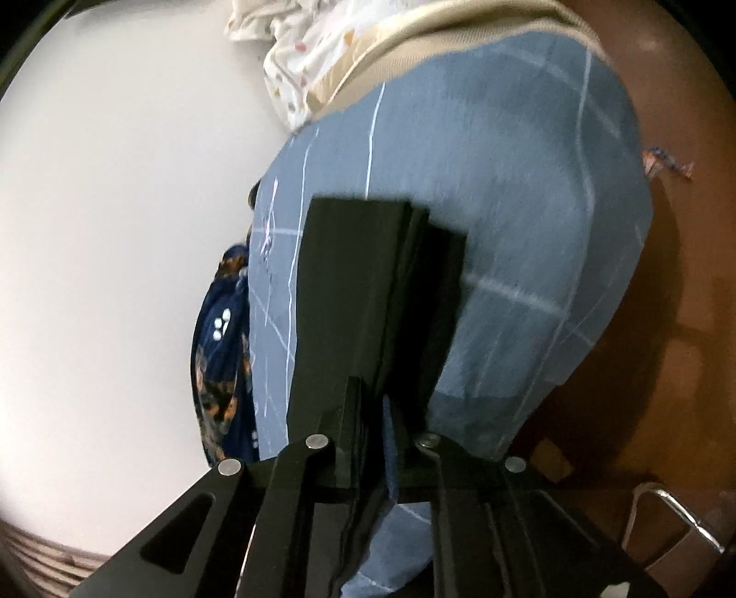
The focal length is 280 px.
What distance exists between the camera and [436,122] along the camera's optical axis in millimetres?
108

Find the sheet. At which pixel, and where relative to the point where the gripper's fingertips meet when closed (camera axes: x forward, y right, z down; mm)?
(529, 221), offset (-38, 61, -71)

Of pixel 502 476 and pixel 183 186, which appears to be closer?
pixel 502 476

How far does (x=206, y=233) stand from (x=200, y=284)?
13.5 cm

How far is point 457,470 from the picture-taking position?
64mm

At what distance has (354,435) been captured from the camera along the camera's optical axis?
8.4 cm

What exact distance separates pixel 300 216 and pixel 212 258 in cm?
51.9

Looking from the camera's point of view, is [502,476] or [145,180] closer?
[502,476]

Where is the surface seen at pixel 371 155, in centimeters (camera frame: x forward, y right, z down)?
(15.2, 0.3, -9.4)

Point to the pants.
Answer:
(368, 294)

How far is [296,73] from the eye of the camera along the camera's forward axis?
16.86 inches

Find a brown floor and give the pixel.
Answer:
(680, 321)

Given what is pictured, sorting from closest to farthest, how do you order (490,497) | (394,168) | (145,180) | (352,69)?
(490,497) → (394,168) → (352,69) → (145,180)

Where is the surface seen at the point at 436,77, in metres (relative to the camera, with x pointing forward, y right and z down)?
(0.103, 0.035, -0.118)

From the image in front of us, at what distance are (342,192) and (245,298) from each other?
49.9 cm

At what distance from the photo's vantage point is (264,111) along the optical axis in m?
0.599

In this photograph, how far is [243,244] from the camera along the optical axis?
675 millimetres

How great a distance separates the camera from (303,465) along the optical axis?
6.9 centimetres

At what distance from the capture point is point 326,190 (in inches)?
8.22

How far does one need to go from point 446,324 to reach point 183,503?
0.370 ft
